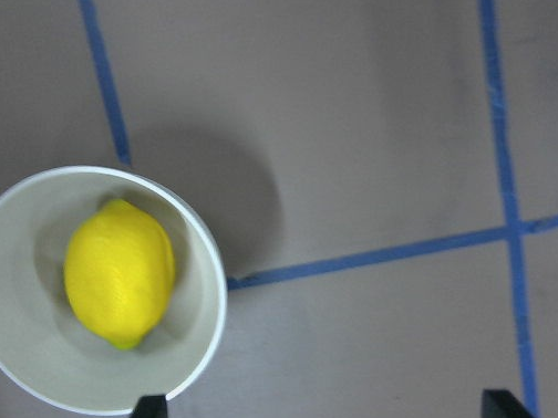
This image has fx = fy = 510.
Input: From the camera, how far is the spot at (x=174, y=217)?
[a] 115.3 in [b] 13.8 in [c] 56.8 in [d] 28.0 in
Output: b
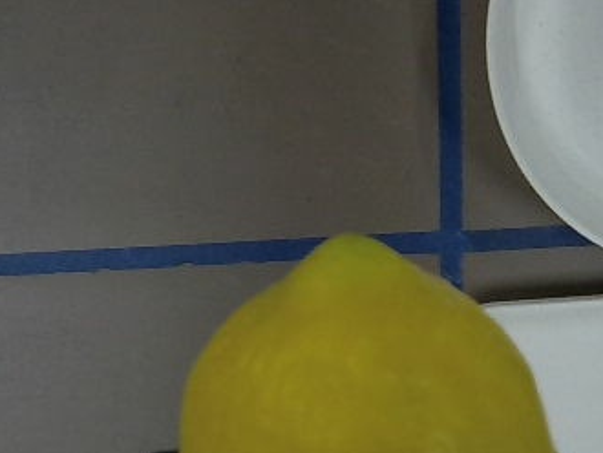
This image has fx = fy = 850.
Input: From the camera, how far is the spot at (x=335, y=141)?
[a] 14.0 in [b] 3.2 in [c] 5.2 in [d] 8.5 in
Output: a
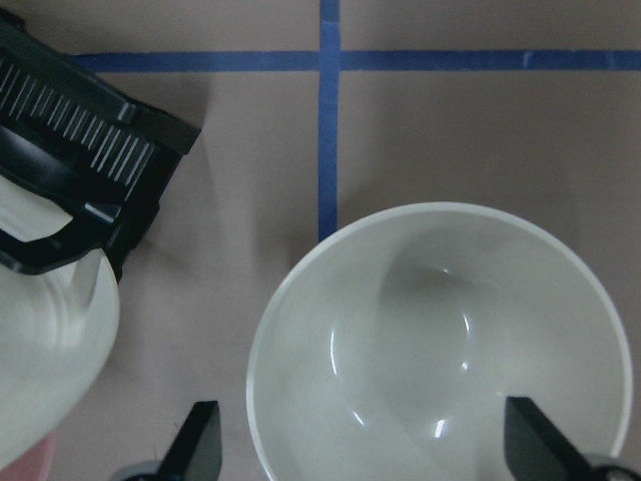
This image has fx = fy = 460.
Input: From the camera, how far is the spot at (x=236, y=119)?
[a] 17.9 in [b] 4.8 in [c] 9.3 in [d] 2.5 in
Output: c
